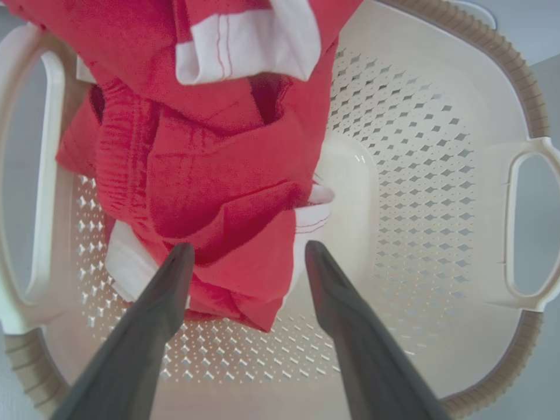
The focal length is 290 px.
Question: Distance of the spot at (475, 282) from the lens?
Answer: Somewhere near 20.5 cm.

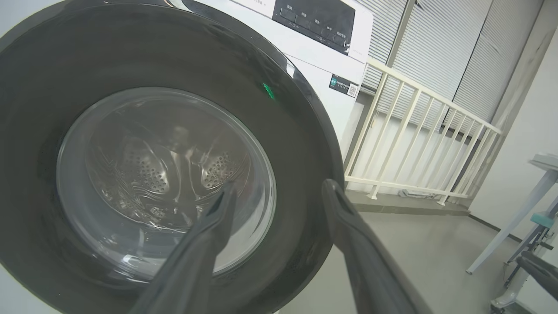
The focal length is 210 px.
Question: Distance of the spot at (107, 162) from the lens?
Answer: Somewhere near 33.6 cm.

